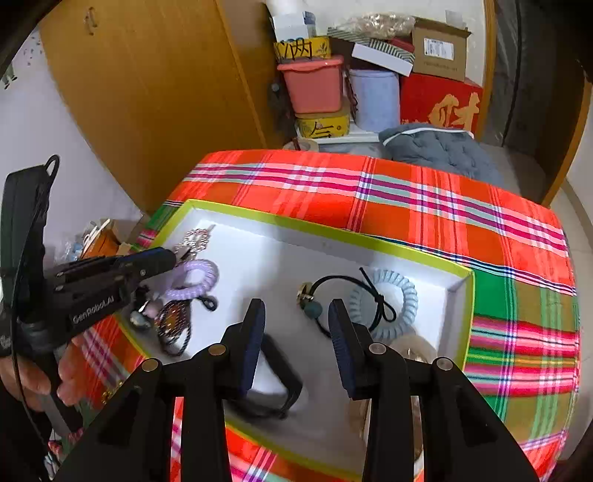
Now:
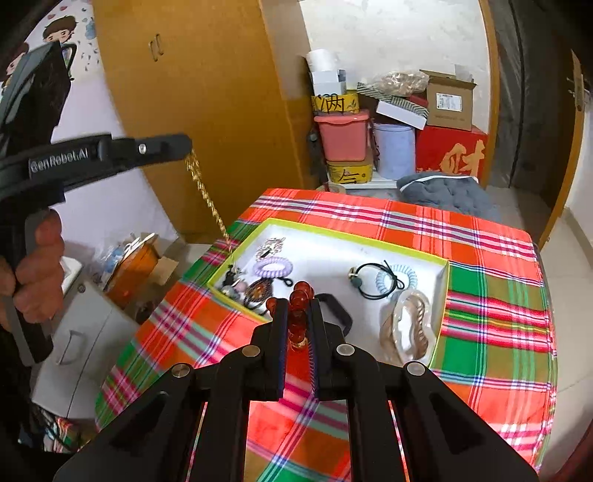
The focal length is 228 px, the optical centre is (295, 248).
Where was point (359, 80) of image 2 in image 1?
[331, 25]
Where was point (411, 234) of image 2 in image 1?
[407, 211]
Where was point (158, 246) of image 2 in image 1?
[119, 231]
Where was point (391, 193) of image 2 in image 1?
[373, 147]
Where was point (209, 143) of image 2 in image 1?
[154, 109]
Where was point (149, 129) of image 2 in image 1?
[94, 107]
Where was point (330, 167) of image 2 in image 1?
[299, 120]
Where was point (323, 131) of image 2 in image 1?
[289, 80]
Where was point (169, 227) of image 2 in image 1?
[132, 206]
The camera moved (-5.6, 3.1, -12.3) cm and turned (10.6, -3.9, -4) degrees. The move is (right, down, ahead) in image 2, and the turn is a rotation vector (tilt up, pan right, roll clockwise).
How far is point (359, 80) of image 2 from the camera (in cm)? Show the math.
In image 1: (331, 25)
Lens distortion: too large to triangulate
Depth: about 85.5 cm
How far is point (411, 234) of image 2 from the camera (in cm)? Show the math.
In image 1: (407, 211)
Lens distortion: too large to triangulate
Depth: about 31.9 cm
